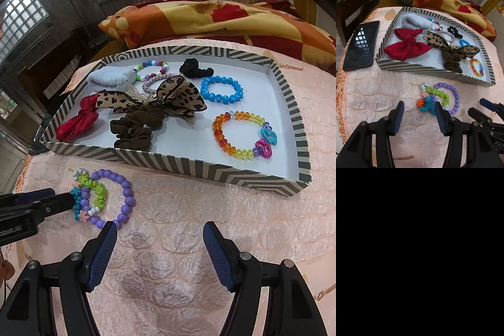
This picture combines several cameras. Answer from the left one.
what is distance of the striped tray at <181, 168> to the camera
5 inches
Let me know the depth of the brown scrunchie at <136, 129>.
6 inches
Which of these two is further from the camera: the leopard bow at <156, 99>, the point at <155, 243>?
the leopard bow at <156, 99>
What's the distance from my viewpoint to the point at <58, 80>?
14 inches
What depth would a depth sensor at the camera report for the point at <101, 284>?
5 inches
